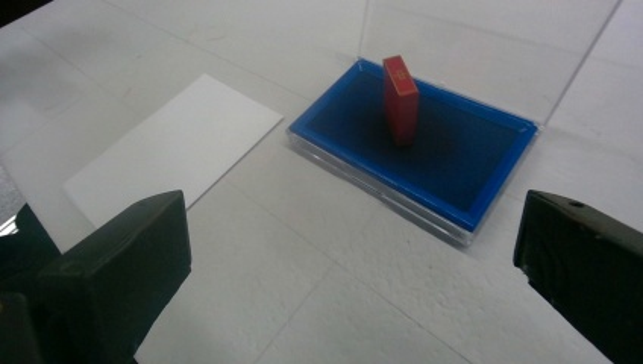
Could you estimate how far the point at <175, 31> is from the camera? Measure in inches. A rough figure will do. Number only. 14
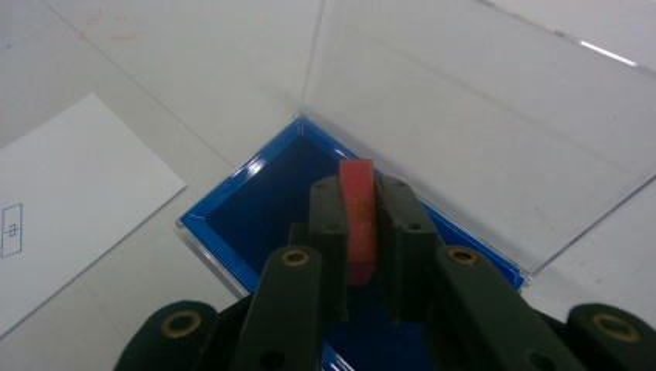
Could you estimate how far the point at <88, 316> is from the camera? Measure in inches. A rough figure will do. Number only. 6
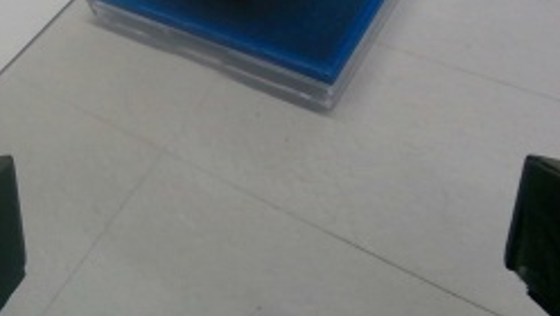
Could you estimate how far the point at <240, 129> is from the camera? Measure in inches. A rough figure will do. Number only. 8
